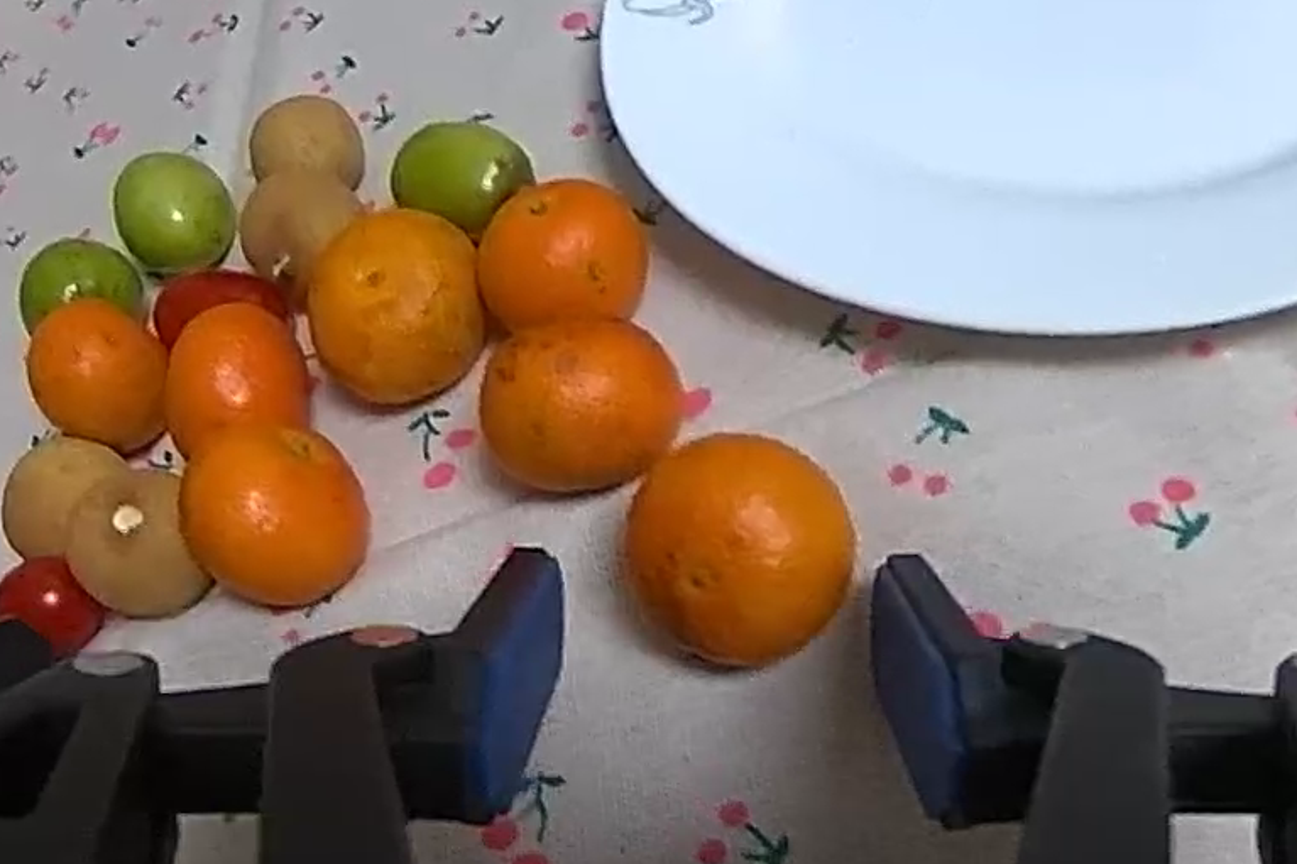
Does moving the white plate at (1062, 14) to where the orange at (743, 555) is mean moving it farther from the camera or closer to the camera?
Closer

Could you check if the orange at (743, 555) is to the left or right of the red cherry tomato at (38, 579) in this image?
Right

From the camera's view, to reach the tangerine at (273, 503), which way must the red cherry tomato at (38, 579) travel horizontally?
Right

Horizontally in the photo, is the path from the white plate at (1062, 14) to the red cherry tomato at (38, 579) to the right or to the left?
Left

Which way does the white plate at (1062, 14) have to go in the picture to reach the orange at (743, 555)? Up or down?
Down

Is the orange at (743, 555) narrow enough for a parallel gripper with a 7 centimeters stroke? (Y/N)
Y

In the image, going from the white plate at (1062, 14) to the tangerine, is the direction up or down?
Down

